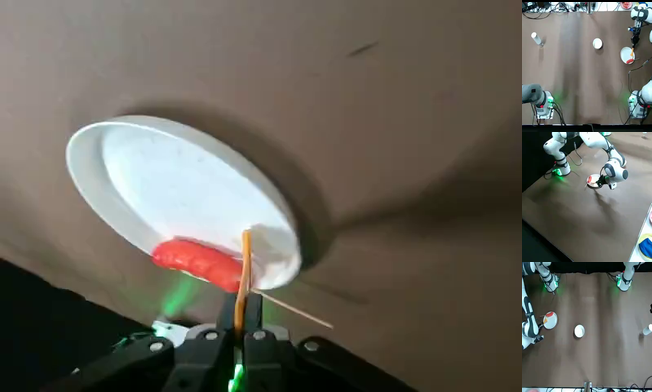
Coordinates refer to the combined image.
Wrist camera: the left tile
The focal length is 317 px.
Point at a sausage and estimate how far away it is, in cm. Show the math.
Position in the image: (196, 260)
Opposite edges: (192, 276), (204, 245)
Apparent size = √((204 - 192)² + (276 - 245)²) = 33 px
Actual size ≈ 2.9 cm
Distance from the camera = focal length · actual size / apparent size = 317 · 2.9 / 33 = 27.9 cm
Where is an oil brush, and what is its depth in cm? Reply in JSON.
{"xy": [243, 274], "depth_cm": 16.8}
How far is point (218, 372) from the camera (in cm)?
9.5
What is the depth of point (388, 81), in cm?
12.4
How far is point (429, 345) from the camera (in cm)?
27.9
